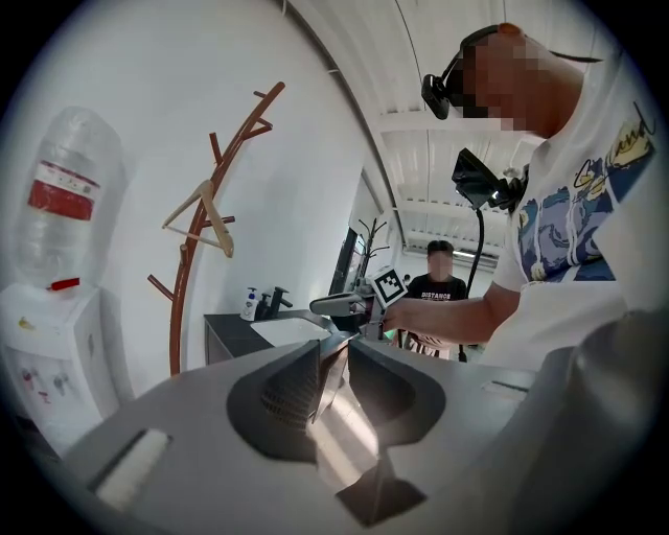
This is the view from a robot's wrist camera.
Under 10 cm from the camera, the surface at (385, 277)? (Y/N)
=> N
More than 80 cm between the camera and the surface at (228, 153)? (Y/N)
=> N
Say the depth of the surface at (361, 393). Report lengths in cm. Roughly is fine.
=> Somewhere near 9 cm.
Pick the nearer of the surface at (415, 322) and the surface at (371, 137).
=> The nearer one is the surface at (415, 322).
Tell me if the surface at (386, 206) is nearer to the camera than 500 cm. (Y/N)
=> Y
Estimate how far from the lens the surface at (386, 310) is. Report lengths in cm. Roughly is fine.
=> 29 cm from the camera.
